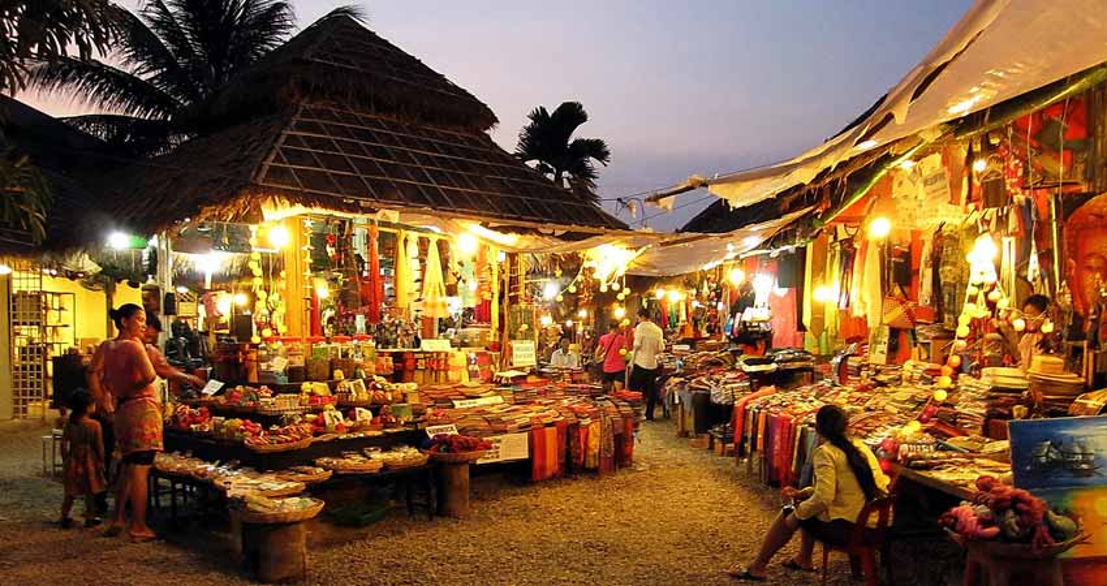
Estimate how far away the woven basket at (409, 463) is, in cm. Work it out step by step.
Endpoints: (384, 465), (428, 458)
True span: about 37.8 cm
Apparent span = sqrt((428 - 384)^2 + (465 - 458)^2) = 45 px
Focal length: about 850 px
Depth = focal length * true span / apparent span = 850 * 37.8 / 45 = 714.0 cm
